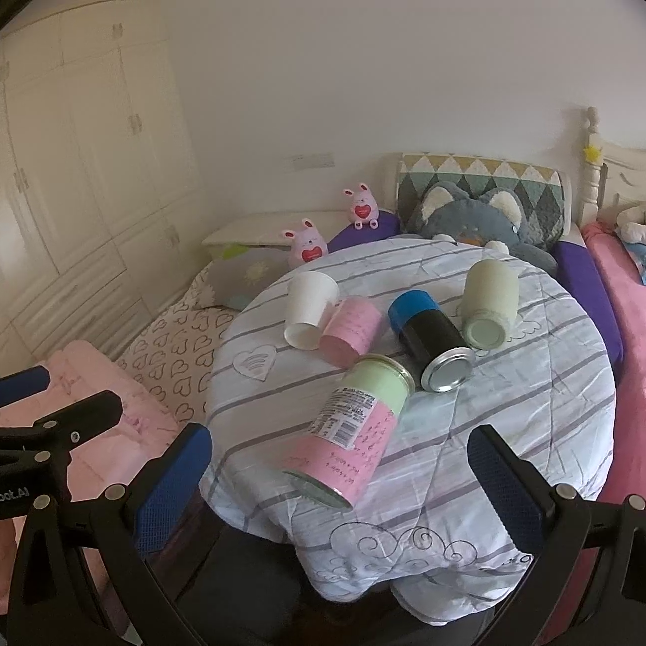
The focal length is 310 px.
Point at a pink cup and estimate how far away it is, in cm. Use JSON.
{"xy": [353, 328], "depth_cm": 33.1}
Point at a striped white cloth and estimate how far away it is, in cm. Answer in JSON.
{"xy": [424, 530], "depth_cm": 20.6}
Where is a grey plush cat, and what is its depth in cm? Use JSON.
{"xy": [449, 211], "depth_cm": 92.1}
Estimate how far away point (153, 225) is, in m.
1.565
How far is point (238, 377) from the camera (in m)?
0.371
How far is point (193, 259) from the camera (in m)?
1.911
